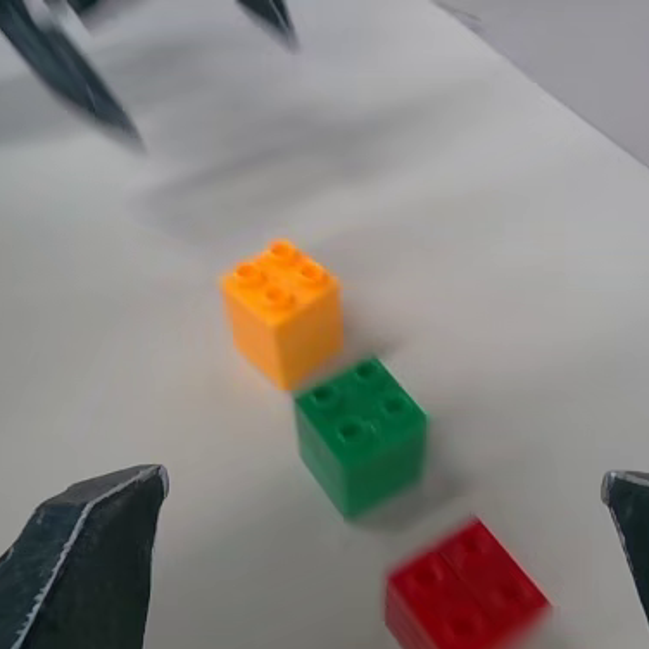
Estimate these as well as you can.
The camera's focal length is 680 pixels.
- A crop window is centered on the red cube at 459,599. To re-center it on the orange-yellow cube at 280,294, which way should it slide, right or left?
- Left
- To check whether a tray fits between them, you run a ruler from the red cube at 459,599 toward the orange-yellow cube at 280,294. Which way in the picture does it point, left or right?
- Left
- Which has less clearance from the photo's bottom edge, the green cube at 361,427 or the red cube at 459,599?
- The red cube
